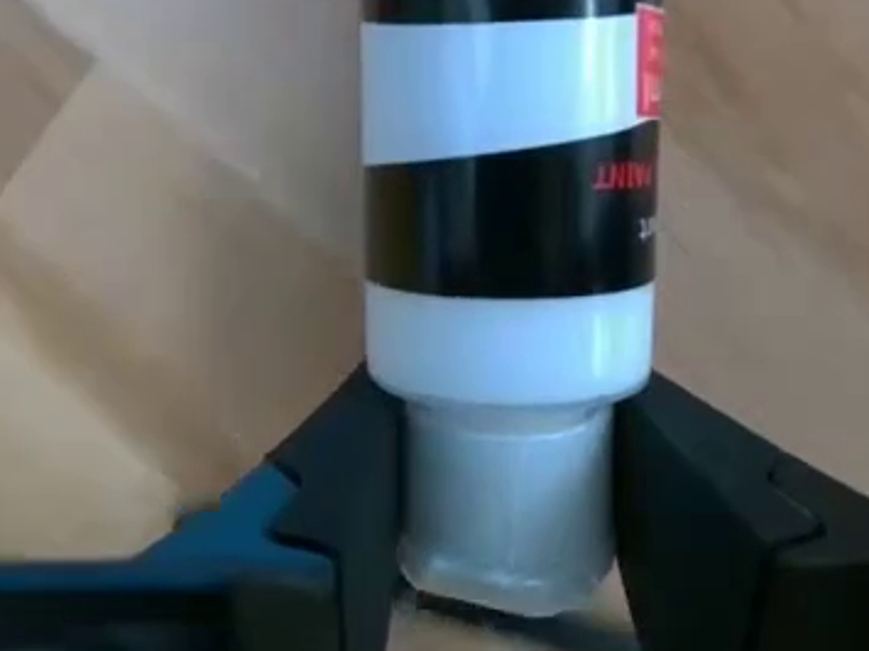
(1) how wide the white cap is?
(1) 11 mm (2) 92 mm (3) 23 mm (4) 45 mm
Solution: 3
